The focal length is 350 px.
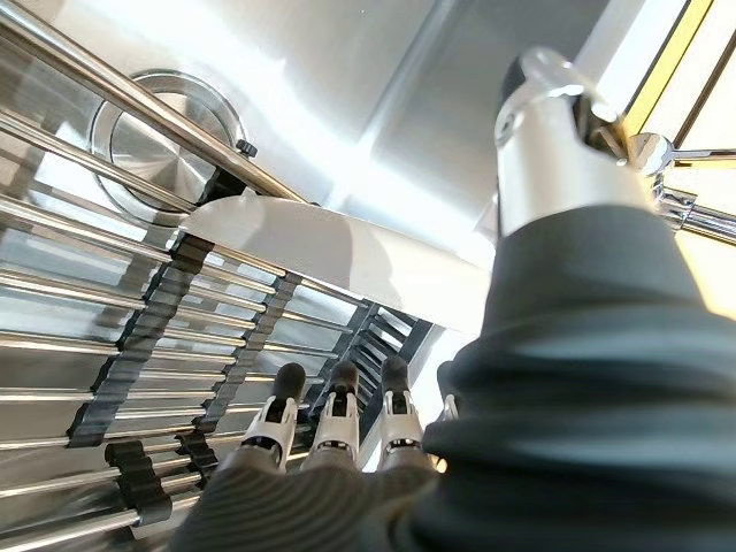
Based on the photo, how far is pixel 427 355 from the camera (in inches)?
12.65

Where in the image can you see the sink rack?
(139,311)

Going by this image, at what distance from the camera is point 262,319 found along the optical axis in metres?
0.264

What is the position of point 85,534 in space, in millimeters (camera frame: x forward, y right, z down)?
(176, -139, 126)

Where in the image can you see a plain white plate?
[345, 246]

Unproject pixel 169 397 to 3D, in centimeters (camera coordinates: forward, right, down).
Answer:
(24.3, -13.3, 7.9)

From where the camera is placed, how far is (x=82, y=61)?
92 millimetres

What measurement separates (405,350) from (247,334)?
0.465 ft

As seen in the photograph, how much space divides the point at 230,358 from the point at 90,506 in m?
0.109

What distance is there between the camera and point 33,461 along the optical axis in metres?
0.192

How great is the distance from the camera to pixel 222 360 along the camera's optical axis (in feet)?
0.849

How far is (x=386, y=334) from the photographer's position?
1.150 ft

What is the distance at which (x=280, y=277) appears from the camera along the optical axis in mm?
257

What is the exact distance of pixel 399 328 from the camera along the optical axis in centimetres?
34.6
